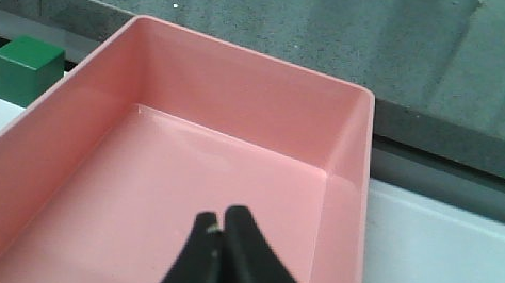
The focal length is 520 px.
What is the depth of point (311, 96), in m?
0.485
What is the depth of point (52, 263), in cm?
36.7
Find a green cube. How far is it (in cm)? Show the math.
Location: (27, 65)
Edge pixels: (13, 102), (36, 40)
Apparent size = √((36 - 13)² + (102 - 40)²) = 66 px
Actual size ≈ 6.5 cm
Distance = focal length · actual size / apparent size = 520 · 6.5 / 66 = 51.2 cm
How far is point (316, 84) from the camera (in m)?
0.478
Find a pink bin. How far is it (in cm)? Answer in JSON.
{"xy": [29, 255], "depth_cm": 36.7}
